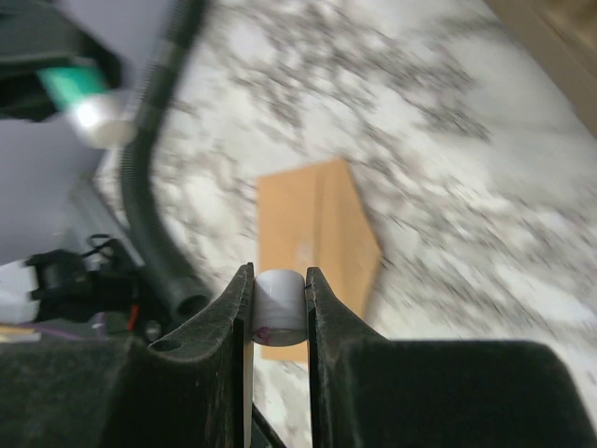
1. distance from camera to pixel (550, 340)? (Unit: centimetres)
Its depth is about 28.4 cm.
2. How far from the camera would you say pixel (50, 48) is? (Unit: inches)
I'd estimate 5.7 in.
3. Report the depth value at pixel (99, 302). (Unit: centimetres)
The depth is 50.9 cm.
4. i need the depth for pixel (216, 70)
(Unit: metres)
Approximately 0.530 m.
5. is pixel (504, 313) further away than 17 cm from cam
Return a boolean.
true
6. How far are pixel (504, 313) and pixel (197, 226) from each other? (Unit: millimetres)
Looks like 389 mm.
